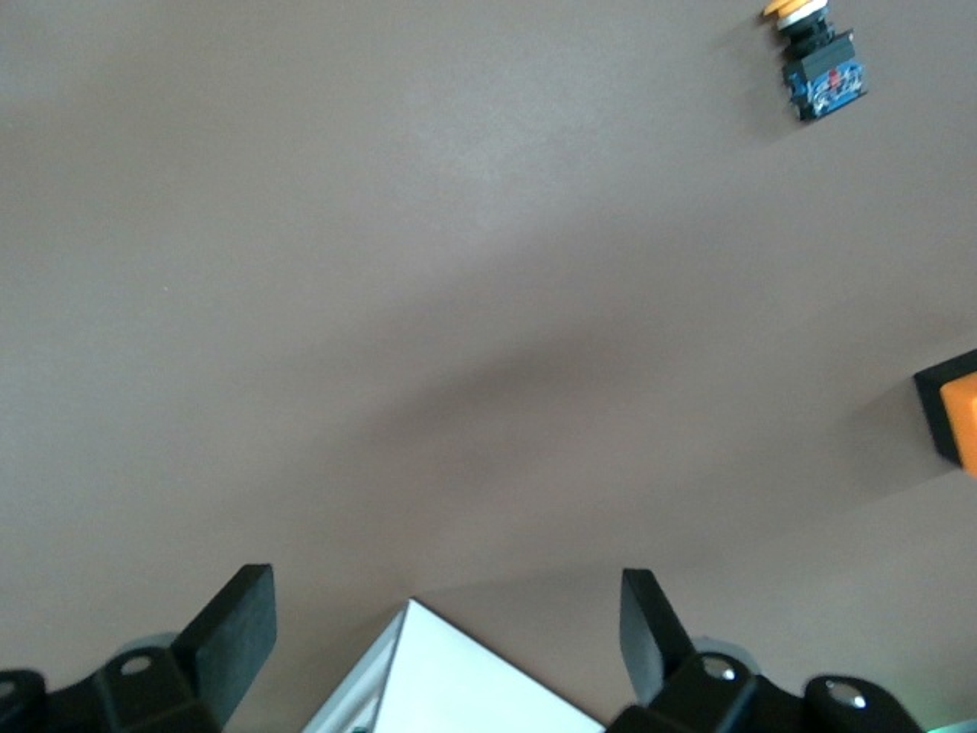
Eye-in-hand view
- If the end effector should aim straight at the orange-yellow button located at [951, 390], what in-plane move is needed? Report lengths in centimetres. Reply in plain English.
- About 34.1cm right and 1.5cm up.
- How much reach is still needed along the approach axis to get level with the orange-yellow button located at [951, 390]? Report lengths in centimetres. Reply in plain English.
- The orange-yellow button located at [951, 390] is 25.4cm ahead.
